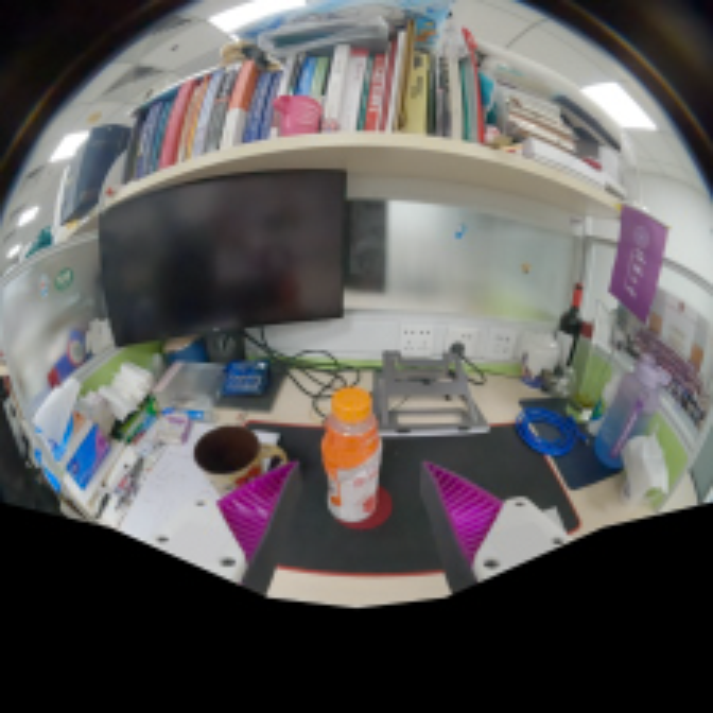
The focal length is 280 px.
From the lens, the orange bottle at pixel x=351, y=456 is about 25.6 centimetres away.
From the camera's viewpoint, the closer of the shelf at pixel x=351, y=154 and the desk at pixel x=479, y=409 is the shelf.
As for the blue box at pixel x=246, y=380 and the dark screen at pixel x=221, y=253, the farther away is the blue box.
